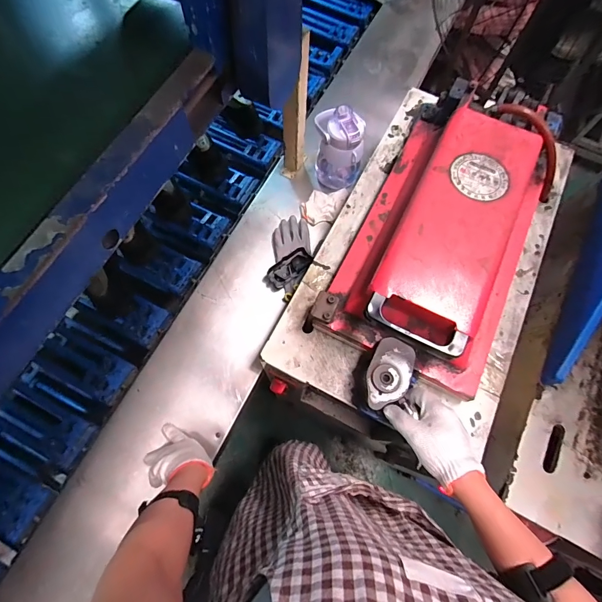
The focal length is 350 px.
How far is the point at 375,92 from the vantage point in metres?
1.073

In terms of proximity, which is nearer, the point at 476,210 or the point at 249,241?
the point at 476,210

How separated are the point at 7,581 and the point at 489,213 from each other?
105.2 centimetres

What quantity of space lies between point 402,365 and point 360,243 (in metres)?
0.242

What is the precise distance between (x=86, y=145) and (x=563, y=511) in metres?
0.866

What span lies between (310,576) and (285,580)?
0.062 ft

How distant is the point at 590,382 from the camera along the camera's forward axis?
62.9 centimetres

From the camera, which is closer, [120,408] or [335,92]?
[120,408]

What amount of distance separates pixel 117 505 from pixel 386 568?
60.9 cm

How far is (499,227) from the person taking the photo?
0.575m

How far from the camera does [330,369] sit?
2.011 ft

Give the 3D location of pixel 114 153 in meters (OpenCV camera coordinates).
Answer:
(-0.230, -0.182, 0.437)

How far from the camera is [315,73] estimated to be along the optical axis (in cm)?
112.8

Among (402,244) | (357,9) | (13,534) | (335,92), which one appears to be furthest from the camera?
(357,9)

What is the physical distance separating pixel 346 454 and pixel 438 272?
1071 millimetres

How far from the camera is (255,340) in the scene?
792mm

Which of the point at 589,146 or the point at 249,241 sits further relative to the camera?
the point at 589,146

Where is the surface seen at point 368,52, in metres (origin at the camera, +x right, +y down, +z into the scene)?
(0.209, -0.765, 1.091)

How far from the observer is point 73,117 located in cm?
44.7

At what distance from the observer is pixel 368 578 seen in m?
0.254

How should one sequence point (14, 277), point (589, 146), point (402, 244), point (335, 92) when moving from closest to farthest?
point (14, 277), point (402, 244), point (335, 92), point (589, 146)

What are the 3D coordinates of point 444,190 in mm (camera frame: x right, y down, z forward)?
(241, -185, 594)

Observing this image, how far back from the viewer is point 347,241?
0.702 metres
